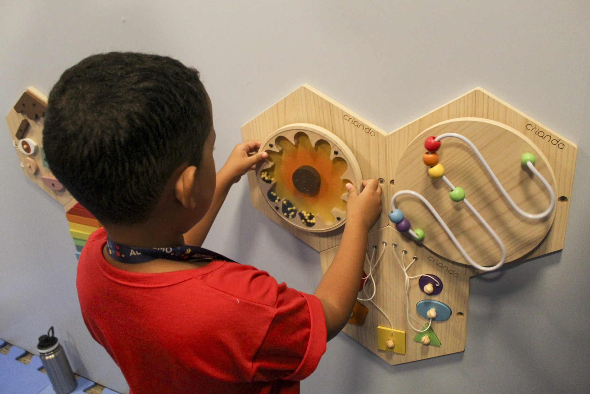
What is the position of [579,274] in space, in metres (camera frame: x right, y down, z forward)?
(0.42, 0.11, 0.61)

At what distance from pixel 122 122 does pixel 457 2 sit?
17.6 inches

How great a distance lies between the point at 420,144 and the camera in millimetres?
620

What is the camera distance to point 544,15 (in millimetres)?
514

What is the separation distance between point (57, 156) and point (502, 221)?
0.58m

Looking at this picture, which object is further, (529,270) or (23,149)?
(23,149)

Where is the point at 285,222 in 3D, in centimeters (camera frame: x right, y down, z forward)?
(-2, 5, 81)

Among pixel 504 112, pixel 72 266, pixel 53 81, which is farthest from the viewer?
pixel 72 266

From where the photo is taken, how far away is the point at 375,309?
2.59 feet

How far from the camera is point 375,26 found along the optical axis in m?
0.60

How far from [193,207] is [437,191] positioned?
36cm

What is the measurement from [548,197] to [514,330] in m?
0.25

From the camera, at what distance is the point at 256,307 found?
18.7 inches

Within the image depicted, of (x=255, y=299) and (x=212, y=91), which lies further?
(x=212, y=91)

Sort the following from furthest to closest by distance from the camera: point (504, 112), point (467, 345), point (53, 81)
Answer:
point (53, 81), point (467, 345), point (504, 112)

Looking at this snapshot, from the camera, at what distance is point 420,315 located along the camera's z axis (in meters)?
0.74

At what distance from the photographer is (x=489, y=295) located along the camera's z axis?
2.21ft

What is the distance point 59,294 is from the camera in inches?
51.6

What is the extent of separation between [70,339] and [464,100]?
4.63ft

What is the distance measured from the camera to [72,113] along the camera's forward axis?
1.36 feet

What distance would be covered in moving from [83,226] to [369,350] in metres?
0.79

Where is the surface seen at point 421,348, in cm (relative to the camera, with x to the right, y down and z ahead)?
(23, 28, 77)
